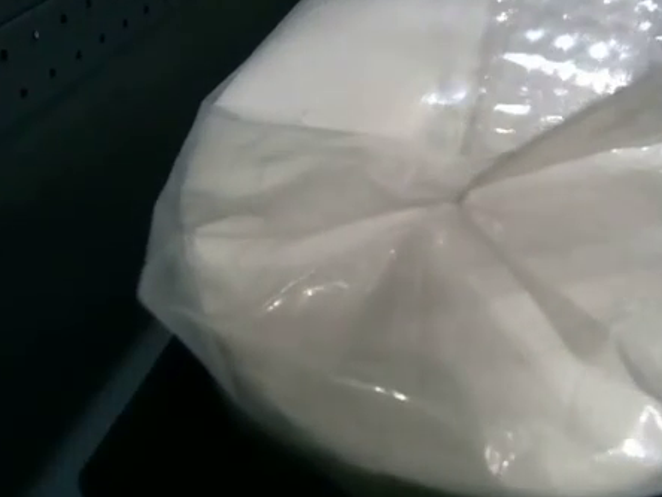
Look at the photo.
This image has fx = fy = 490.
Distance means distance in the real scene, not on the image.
distance between the point at x=112, y=61 and the point at x=133, y=73: 21 millimeters
dist the point at x=15, y=26 to the point at x=166, y=11: 119 millimeters
measured depth of the point at x=12, y=57: 310 millimeters
distance between the point at x=55, y=11 and the point at x=12, y=57: 44 millimeters
viewer distance to the point at x=112, y=61: 360 millimeters
the point at x=133, y=73 depth: 353 millimeters
